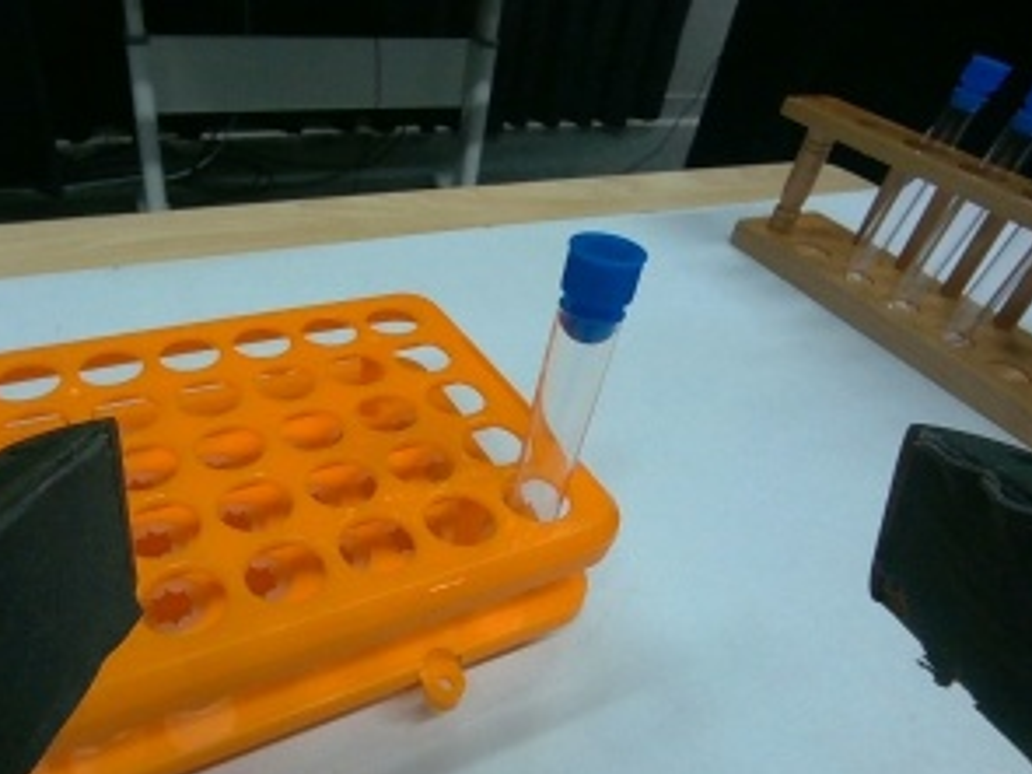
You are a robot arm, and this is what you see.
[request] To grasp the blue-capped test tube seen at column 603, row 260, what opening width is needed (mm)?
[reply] I'd put it at 13 mm.
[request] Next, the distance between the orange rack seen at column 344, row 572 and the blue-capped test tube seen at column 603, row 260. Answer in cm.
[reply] Around 8.8 cm.
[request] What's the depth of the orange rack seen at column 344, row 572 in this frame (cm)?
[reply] I'd say 17.1 cm.
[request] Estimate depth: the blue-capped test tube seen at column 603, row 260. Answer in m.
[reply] Depth: 0.153 m.
